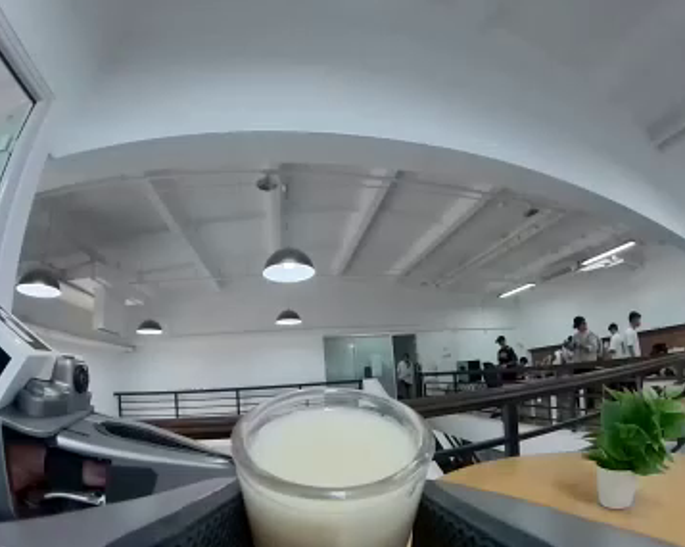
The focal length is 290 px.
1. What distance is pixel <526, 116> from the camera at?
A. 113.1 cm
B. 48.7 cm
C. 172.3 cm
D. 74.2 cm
C
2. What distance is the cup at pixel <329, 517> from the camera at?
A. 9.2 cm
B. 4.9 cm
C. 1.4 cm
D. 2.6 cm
B
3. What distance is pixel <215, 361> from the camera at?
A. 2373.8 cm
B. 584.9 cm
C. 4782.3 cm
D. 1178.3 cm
B
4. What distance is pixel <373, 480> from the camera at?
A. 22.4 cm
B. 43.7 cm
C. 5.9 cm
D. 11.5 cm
C
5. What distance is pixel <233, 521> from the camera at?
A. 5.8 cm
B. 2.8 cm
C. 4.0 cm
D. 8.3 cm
A
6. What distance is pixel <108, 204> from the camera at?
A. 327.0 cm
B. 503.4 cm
A
